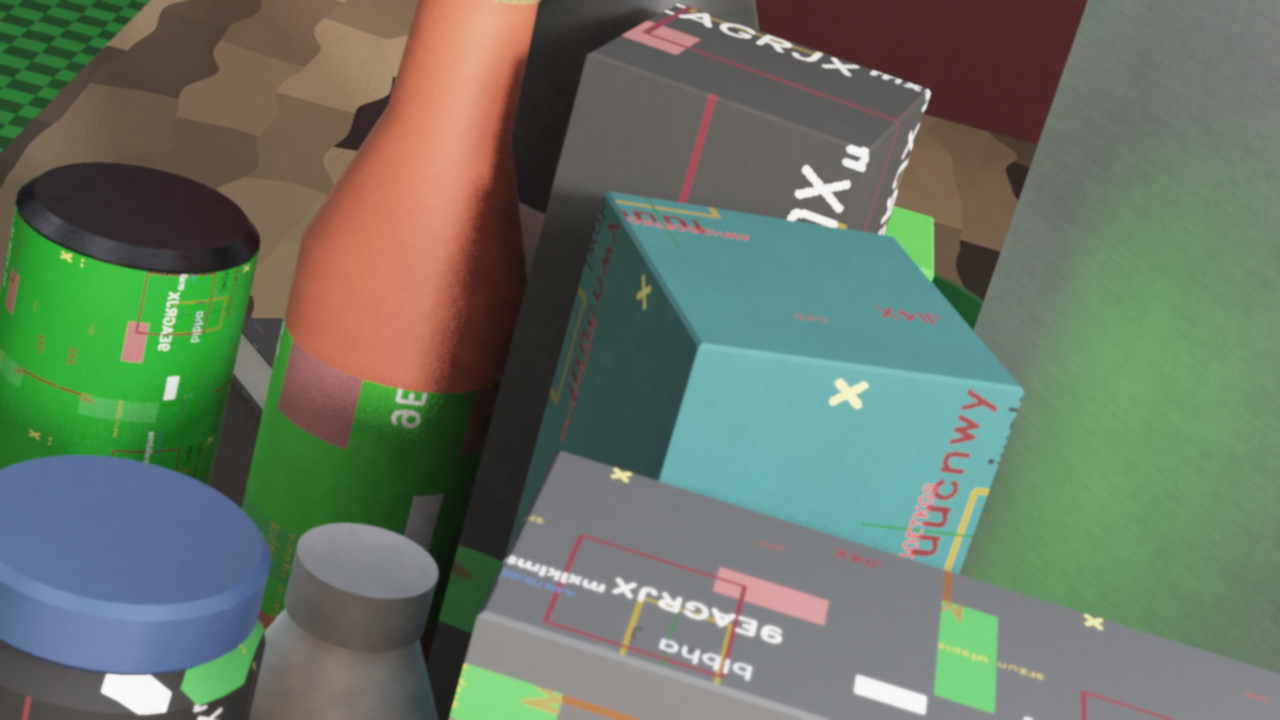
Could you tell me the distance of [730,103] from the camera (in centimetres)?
52.7

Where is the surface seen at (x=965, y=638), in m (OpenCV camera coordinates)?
(0.053, 0.046, 0.387)

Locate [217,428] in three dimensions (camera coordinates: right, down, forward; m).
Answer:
(-0.118, 0.019, 0.662)

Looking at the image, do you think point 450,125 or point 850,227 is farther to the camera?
point 450,125

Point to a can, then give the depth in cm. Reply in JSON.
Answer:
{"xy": [121, 316], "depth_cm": 61.9}

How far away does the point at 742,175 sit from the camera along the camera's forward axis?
0.53 metres

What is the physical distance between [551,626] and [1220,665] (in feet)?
0.40

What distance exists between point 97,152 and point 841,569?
67.0 centimetres

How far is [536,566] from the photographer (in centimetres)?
37.2

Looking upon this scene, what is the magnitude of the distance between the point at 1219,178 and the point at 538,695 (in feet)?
1.00

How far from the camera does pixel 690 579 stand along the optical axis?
0.38 meters

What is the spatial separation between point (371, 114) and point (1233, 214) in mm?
617

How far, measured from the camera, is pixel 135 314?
620 mm

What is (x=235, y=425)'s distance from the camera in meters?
0.81

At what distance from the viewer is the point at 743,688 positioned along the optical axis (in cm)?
35.4

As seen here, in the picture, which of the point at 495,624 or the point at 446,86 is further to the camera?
the point at 446,86

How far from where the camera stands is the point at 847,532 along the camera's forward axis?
1.531 ft

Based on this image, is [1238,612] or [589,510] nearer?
[589,510]
